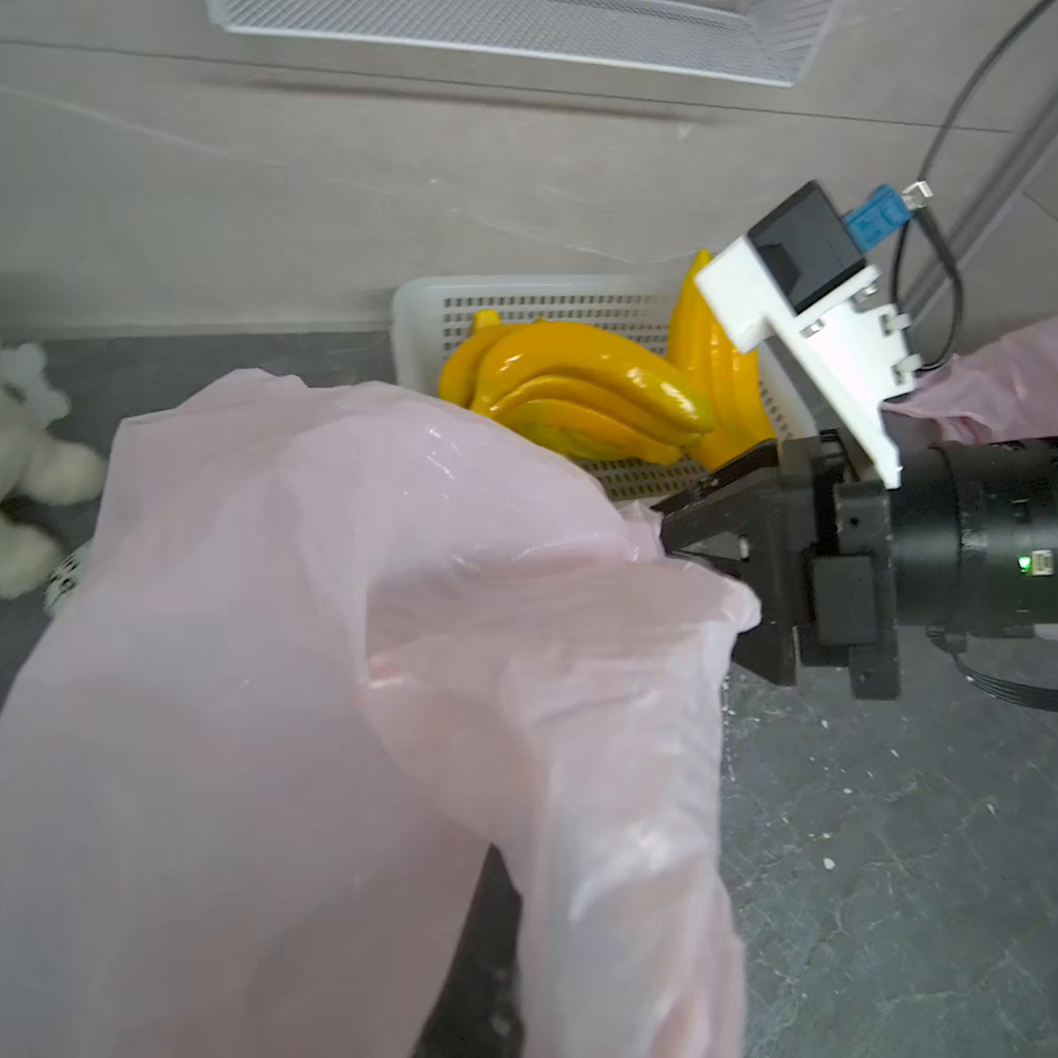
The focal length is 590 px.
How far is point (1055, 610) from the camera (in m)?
0.182
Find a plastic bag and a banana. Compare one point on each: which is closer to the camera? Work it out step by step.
Plastic bag: at (999, 394), depth ≈ 68.0 cm
Banana: at (558, 346), depth ≈ 43.4 cm
Comparison: 43.4 < 68.0
Closer to the camera: banana
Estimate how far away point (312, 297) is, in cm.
64.3
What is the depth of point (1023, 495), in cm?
18.1
